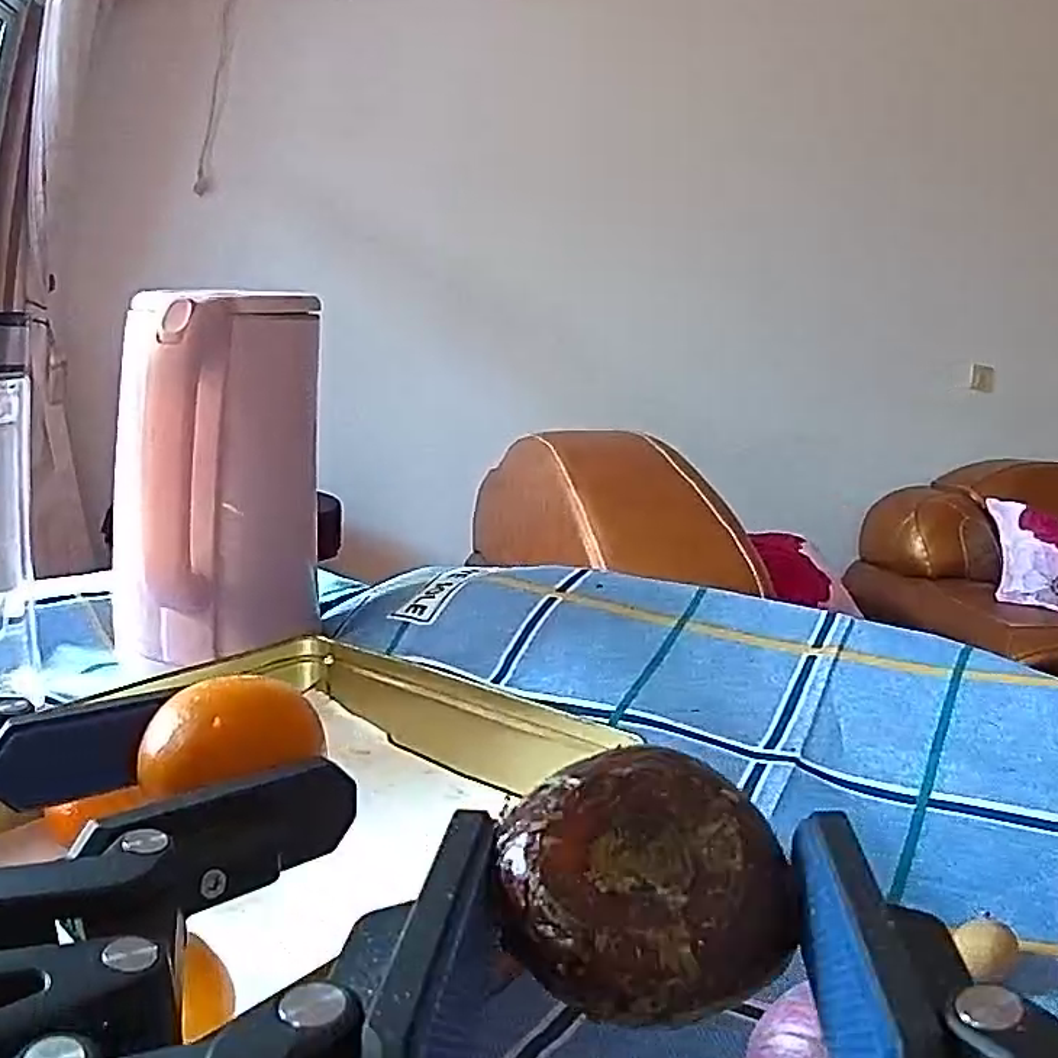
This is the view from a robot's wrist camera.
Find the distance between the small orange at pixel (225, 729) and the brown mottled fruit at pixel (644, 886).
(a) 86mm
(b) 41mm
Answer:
a
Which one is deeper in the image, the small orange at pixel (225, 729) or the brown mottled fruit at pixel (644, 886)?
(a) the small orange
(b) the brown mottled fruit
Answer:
a
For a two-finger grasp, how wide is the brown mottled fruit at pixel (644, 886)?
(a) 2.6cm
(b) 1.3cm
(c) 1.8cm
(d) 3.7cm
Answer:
d
